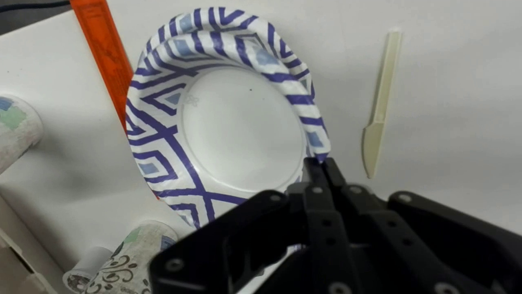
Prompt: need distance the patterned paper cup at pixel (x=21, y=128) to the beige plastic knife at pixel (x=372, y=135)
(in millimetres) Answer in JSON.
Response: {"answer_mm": 345}

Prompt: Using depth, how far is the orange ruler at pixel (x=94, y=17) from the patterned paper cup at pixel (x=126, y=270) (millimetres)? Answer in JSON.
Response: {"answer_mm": 248}

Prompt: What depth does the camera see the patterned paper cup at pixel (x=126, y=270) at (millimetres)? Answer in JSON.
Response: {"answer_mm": 315}

